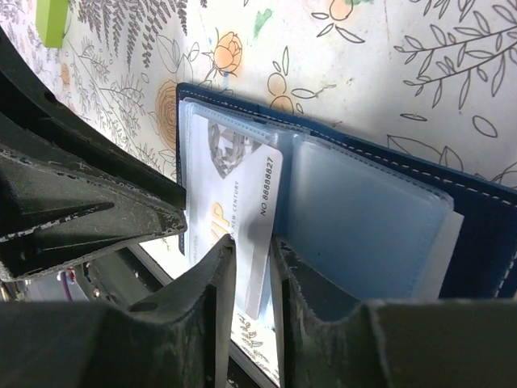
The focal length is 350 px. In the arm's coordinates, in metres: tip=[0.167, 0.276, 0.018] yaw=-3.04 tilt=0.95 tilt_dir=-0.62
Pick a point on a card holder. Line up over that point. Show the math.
Card holder: pixel (509, 216)
Where the gripper would land: (254, 240)
Error right in the picture ≈ 0.084 m
Error up in the picture ≈ 0.030 m
Picture right, in the arm's axes = (cos(yaw), sin(yaw)) = (cos(-3.04), sin(-3.04)) = (-0.995, -0.101)
Picture up, in the arm's axes = (-sin(yaw), cos(yaw)) = (0.101, -0.995)
Move = error right × picture right + error up × picture up = 0.084 × (-0.995, -0.101) + 0.030 × (0.101, -0.995) = (-0.081, -0.038) m
New position = tip + move = (0.167, 0.276) + (-0.081, -0.038) = (0.086, 0.238) m
Length of the move = √((-0.081)² + (-0.038)²) = 0.089 m
Already lined up (within 0.02 m)? 0.089 ≥ 0.02, so no
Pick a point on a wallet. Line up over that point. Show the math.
Wallet: pixel (406, 228)
Where the gripper would land: (254, 240)
Error right in the picture ≈ 0.063 m
Error up in the picture ≈ 0.023 m
Picture right, in the arm's axes = (cos(yaw), sin(yaw)) = (cos(-3.04), sin(-3.04)) = (-0.995, -0.101)
Picture up, in the arm's axes = (-sin(yaw), cos(yaw)) = (0.101, -0.995)
Move = error right × picture right + error up × picture up = 0.063 × (-0.995, -0.101) + 0.023 × (0.101, -0.995) = (-0.060, -0.029) m
New position = tip + move = (0.167, 0.276) + (-0.060, -0.029) = (0.107, 0.247) m
Length of the move = √((-0.060)² + (-0.029)²) = 0.067 m
Already lined up (within 0.02 m)? 0.067 ≥ 0.02, so no
